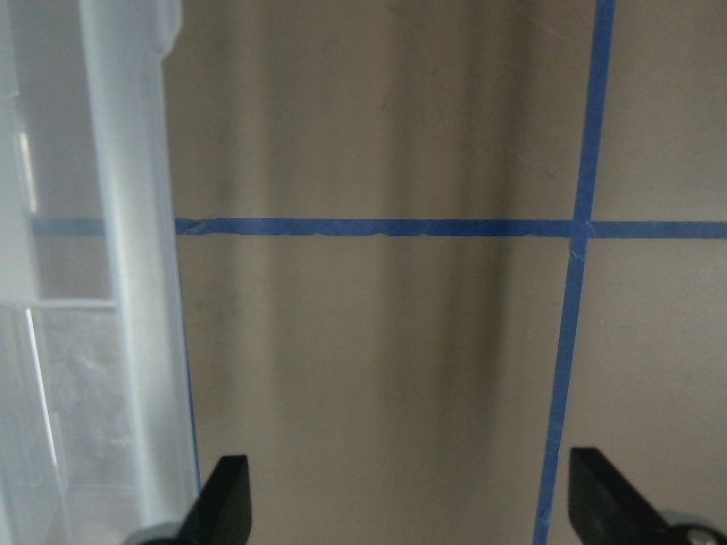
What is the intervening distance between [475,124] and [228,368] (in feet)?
0.668

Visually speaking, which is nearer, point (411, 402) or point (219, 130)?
point (219, 130)

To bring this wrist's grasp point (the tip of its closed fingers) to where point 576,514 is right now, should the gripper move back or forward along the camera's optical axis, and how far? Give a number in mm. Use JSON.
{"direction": "back", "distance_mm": 21}

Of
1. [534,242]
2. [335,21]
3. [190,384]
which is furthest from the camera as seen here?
[190,384]

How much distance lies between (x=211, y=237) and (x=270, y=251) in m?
0.034

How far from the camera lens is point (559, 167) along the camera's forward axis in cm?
29.0

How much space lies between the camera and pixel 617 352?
0.323 metres

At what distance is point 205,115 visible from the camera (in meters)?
0.281

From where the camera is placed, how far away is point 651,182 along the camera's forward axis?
0.959 ft

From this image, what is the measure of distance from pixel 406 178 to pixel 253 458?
204 mm

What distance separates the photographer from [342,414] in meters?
0.335

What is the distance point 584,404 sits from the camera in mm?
334

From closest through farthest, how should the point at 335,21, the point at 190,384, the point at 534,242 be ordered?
1. the point at 335,21
2. the point at 534,242
3. the point at 190,384

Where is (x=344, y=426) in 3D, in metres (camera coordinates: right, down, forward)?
(-0.013, 0.098, 0.338)

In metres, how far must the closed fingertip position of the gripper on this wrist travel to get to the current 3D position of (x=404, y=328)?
0.160

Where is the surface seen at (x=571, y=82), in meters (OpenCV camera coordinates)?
(0.109, -0.101, 0.277)

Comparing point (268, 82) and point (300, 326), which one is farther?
point (300, 326)

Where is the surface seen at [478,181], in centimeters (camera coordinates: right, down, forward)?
(6.3, -5.2, 29.2)

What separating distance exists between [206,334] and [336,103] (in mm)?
155

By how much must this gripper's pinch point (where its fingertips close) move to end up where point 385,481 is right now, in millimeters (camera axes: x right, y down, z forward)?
(2, 81, 190)

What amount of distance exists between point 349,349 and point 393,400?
0.147ft

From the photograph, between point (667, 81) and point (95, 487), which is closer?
point (667, 81)

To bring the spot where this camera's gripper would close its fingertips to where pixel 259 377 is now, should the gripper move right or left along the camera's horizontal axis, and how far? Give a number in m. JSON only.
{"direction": "left", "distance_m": 0.078}

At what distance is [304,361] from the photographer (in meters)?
0.324

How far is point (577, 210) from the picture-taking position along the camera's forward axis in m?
0.297

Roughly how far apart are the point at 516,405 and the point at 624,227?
0.126 m

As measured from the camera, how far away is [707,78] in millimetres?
276
